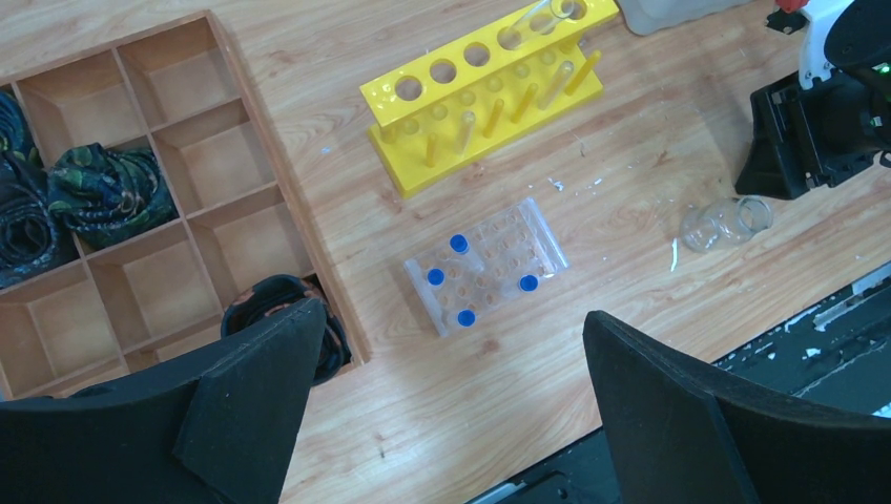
The axial distance from the jaws to the wooden compartment tray at (187, 218) is 17.9 centimetres.
To center on the wooden compartment tray at (187, 218), the arm must translate left.
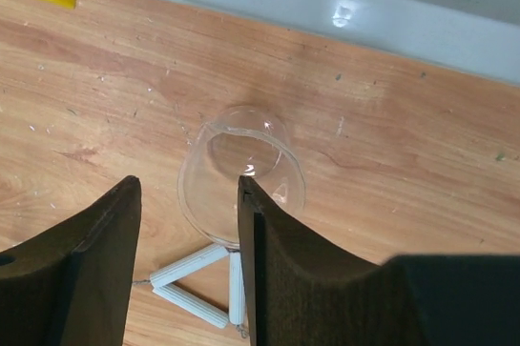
To center on the bin at (340, 10), the arm must translate right.
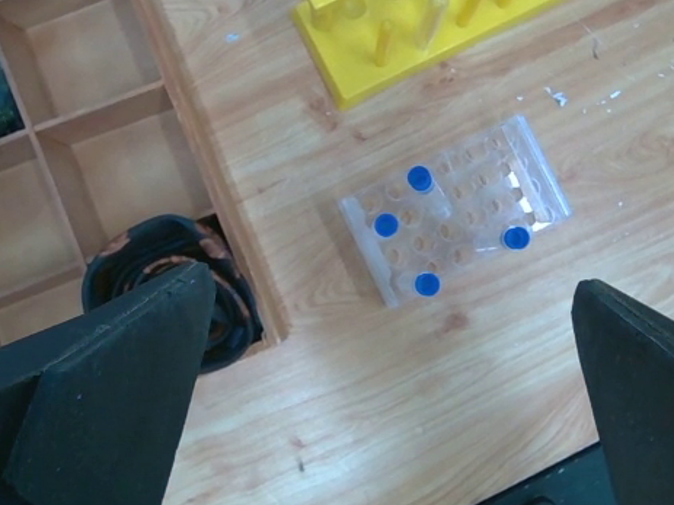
To center on the rack at (478, 189), the arm must translate right.
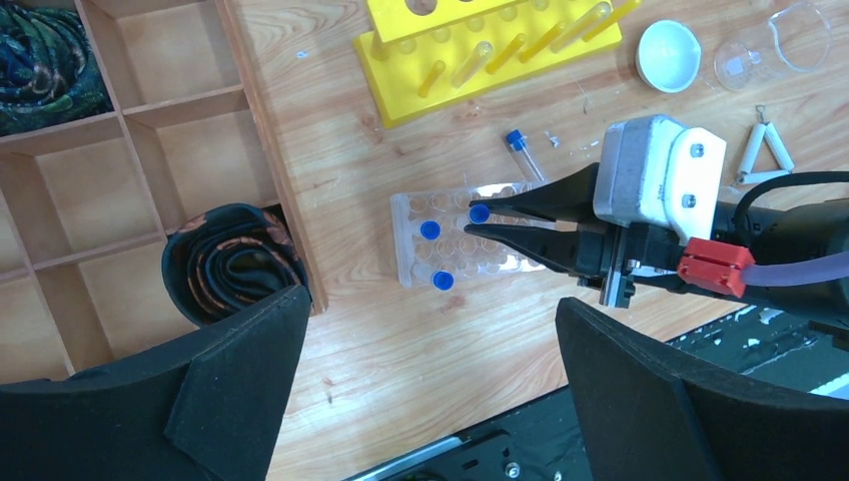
To center on the loose tube at (519, 150), the arm must translate right.
